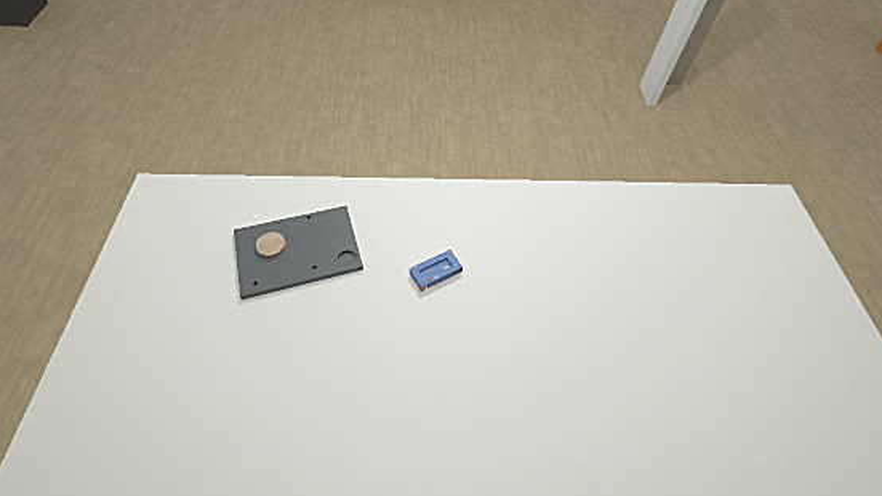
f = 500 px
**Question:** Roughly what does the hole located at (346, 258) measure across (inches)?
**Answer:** ~1 inch

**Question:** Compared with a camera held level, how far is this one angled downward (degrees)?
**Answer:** ~56 degrees

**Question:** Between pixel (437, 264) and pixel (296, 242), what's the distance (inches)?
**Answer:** ~8 inches

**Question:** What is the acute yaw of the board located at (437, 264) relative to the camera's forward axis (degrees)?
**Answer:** ~56 degrees

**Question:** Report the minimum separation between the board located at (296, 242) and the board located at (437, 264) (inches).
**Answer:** ~3 inches

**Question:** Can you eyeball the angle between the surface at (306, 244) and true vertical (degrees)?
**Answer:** ~90 degrees

